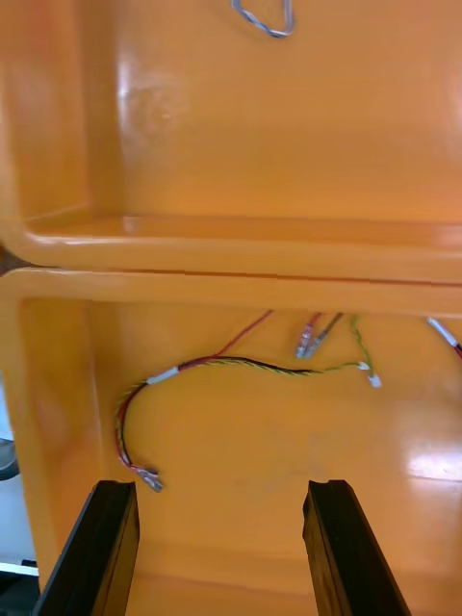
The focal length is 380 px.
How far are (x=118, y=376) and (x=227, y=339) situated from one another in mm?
84

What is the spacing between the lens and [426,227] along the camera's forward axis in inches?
8.10

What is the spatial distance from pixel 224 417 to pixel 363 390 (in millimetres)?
96

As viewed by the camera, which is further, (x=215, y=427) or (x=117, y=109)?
(x=215, y=427)

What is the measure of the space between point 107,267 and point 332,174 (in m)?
0.13

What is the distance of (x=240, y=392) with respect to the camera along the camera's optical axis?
0.26m

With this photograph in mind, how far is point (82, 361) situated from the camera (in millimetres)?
256

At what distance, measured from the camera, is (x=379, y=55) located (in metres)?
0.19

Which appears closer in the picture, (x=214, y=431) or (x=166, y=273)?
(x=166, y=273)

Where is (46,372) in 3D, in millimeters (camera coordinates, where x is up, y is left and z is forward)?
(-37, 101, 217)

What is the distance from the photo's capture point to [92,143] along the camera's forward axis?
0.728 ft

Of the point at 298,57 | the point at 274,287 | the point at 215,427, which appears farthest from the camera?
the point at 215,427

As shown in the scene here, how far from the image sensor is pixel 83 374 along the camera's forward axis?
259 millimetres

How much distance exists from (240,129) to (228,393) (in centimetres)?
16.6

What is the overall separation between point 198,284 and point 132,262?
3.2 centimetres

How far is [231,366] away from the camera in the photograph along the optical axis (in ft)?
0.84

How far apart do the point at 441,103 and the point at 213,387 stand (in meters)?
0.21

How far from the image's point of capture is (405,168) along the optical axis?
207 mm

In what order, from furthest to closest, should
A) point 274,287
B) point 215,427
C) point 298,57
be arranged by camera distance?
point 215,427
point 298,57
point 274,287

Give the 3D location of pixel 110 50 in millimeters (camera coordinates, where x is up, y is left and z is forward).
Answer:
(141, 62, 206)

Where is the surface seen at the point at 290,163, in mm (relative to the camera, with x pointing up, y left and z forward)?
(81, -38, 213)

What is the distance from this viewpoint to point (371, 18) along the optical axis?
18.8 cm

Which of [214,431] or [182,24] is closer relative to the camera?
[182,24]
